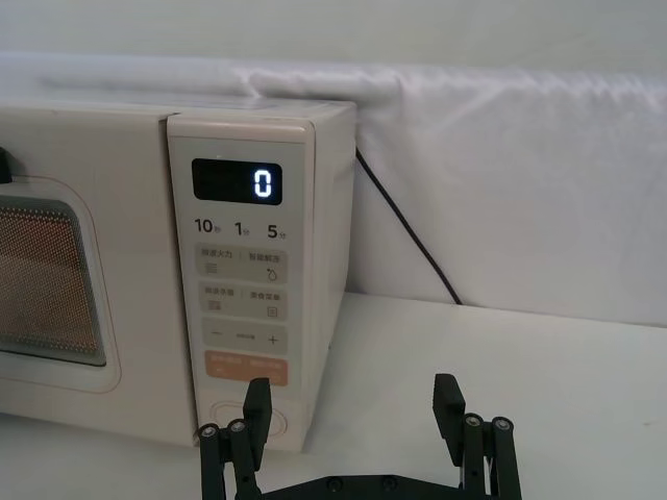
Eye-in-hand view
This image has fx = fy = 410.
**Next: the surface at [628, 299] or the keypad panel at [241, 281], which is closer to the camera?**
The keypad panel at [241, 281], it seems.

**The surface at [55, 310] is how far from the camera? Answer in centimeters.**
The camera is 29.5cm from the surface at [55, 310].

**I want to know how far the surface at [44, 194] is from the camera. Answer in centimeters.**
Roughly 25.4cm.

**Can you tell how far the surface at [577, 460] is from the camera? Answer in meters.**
It's about 0.333m away.

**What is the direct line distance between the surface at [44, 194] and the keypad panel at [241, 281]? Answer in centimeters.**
I get 13.5cm.

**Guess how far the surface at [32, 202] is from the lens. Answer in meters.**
Approximately 0.259m.

